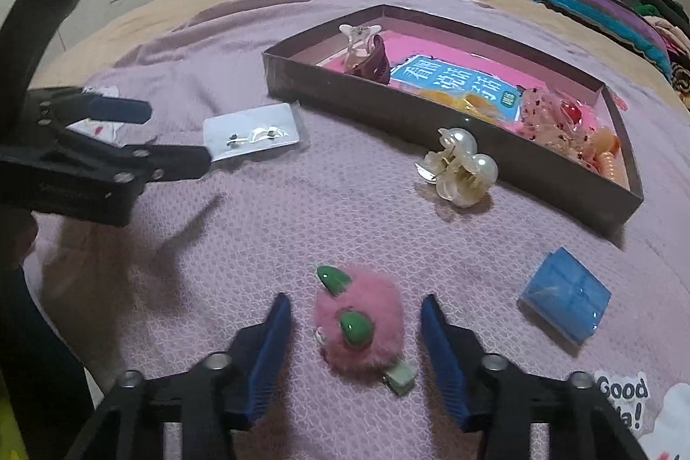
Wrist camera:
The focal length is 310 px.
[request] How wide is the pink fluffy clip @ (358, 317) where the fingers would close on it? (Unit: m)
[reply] 0.033m or so.
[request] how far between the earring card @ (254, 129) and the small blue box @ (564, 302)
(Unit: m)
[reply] Around 0.207m, point to point.
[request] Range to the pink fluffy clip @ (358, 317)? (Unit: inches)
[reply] Looks like 4.0in.
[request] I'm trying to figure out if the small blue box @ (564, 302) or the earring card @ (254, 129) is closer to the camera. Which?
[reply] The small blue box sits closer.
